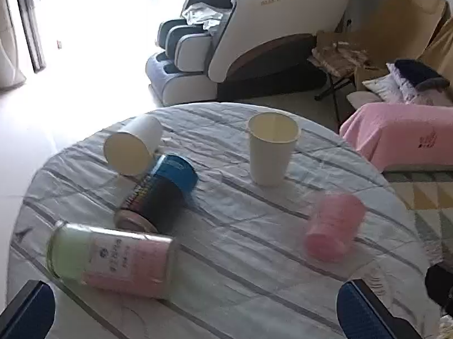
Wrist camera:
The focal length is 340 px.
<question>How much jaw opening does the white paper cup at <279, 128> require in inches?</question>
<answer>2.3</answer>
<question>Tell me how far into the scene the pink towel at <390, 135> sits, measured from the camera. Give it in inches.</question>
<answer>34.8</answer>
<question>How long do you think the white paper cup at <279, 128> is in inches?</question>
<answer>4.1</answer>
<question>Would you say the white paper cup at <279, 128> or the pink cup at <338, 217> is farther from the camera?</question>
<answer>white paper cup</answer>
